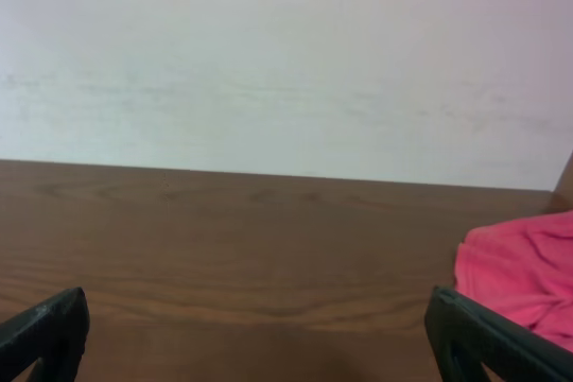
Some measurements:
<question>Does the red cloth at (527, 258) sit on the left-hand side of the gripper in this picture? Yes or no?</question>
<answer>No</answer>
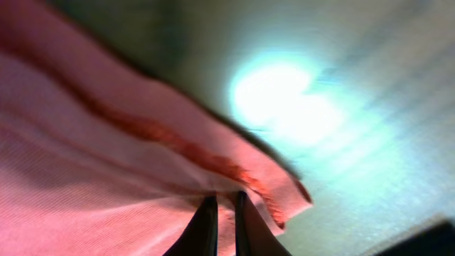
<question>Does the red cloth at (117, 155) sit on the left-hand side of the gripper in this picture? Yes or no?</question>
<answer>Yes</answer>
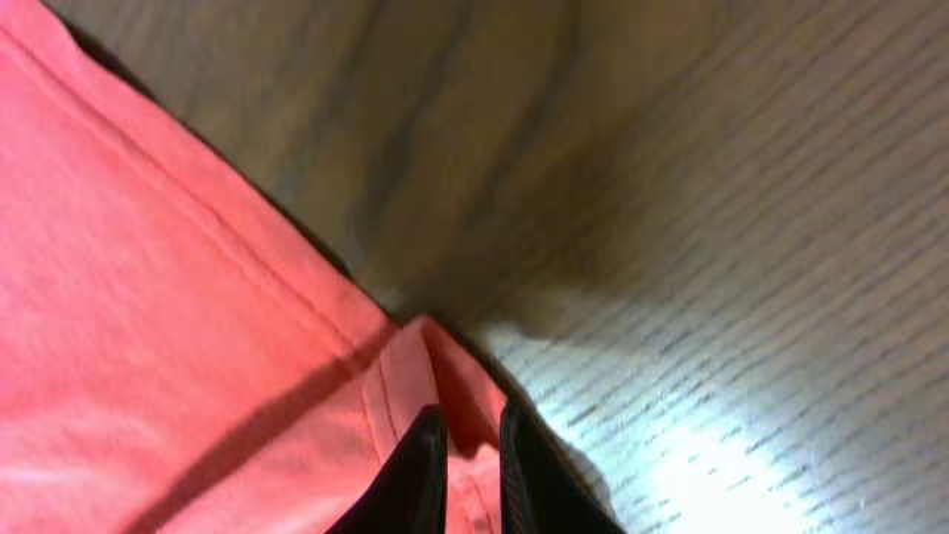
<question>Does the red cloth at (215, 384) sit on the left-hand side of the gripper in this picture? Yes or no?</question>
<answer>Yes</answer>
